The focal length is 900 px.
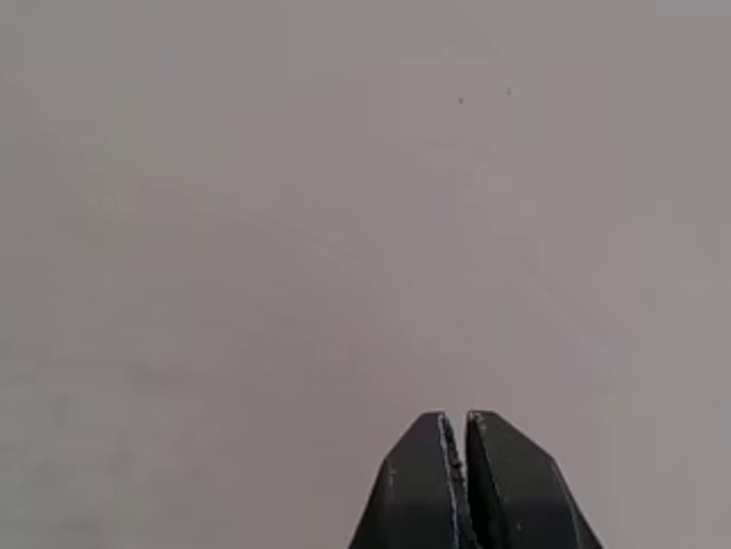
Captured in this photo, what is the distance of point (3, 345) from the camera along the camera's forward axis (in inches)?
6.90

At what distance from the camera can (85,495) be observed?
167 millimetres

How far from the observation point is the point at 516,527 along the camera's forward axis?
0.076 metres

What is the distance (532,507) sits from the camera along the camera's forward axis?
0.078 meters
